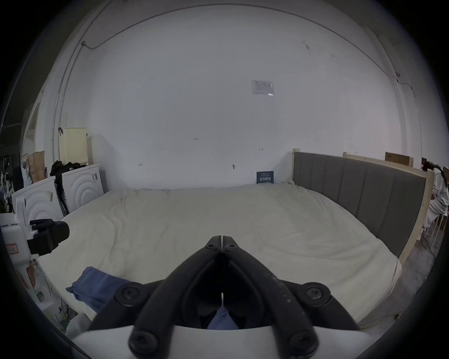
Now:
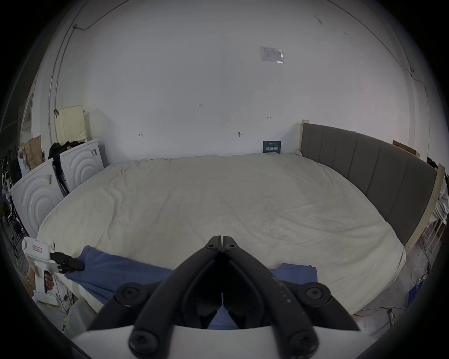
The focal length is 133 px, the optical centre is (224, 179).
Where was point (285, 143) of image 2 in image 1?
[277, 172]
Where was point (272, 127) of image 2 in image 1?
[264, 158]
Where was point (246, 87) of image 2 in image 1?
[239, 121]
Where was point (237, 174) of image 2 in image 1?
[231, 206]
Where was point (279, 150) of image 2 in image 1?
[272, 180]
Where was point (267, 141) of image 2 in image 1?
[260, 172]
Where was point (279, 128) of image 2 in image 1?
[271, 159]
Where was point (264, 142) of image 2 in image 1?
[258, 173]
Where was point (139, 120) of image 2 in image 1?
[139, 150]
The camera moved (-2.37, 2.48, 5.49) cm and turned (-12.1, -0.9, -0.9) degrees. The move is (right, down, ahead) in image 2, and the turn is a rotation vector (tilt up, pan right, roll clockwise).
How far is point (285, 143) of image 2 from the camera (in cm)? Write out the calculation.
Match in image 1: (277, 172)
Lens distortion: too large to triangulate
Depth by eye ≈ 116.2 cm
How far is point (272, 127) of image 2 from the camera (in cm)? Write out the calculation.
Match in image 1: (264, 158)
Lens distortion: too large to triangulate
Depth by eye ≈ 110.5 cm
